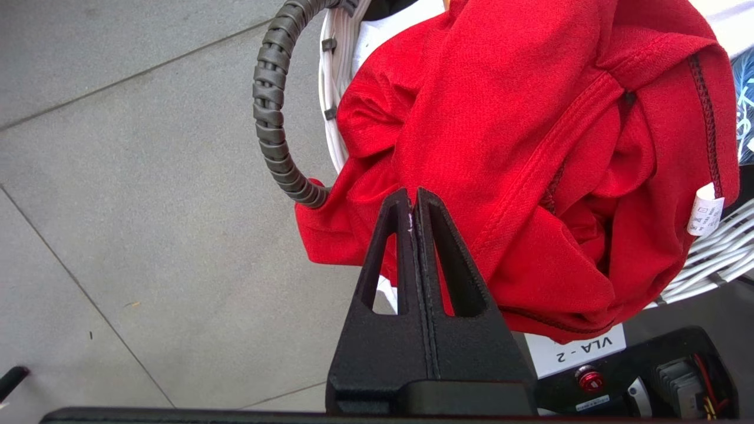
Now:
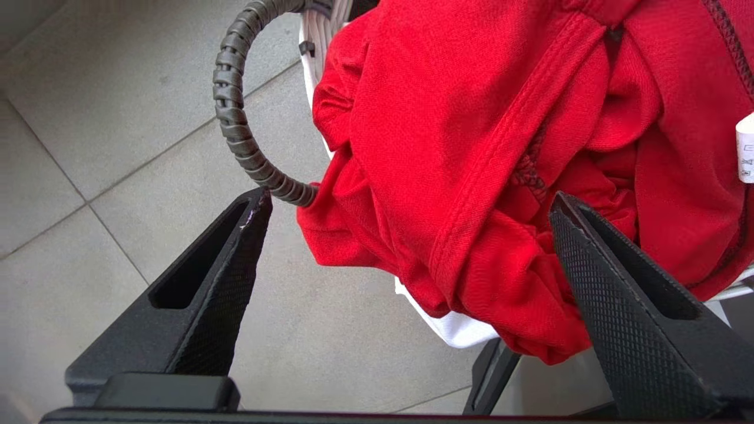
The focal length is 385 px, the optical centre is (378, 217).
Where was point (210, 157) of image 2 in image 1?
[142, 111]
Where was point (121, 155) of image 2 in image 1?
[21, 92]
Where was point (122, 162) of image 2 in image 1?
[22, 101]
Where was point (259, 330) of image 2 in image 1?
[183, 302]
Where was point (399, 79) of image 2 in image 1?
[456, 105]
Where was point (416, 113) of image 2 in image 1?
[467, 139]
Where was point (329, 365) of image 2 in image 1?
[256, 339]
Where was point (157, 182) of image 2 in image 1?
[71, 130]
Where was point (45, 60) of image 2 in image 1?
out of view
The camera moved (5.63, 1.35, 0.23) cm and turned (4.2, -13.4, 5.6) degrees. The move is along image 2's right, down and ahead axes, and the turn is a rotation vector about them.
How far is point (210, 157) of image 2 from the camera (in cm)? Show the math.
In image 1: (142, 111)
Lens distortion: small
Without the rotation = (142, 111) rotated by (-4.2, 13.4, -5.6) degrees = (248, 167)
Shift in x = 248 − 210 = 38 px
Pixels from centre = 248 − 378 = -130 px
Depth = (focal length × move right − pixels from centre × move ahead) / shift = (385 × 5.63 − (-130) × 0.23) / 38 = (2167.55 − (-29.9)) / 38 = 2197.45 / 38 = 57.8 cm
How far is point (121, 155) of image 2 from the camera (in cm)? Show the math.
In image 1: (21, 92)
Lens distortion: small
Without the rotation = (21, 92) rotated by (-4.2, 13.4, -5.6) degrees = (158, 165)
Shift in x = 158 − 121 = 37 px
Pixels from centre = 158 − 378 = -220 px
Depth = (focal length × move right − pixels from centre × move ahead) / shift = (385 × 5.63 − (-220) × 0.23) / 37 = (2167.55 − (-50.6)) / 37 = 2218.15 / 37 = 60.0 cm
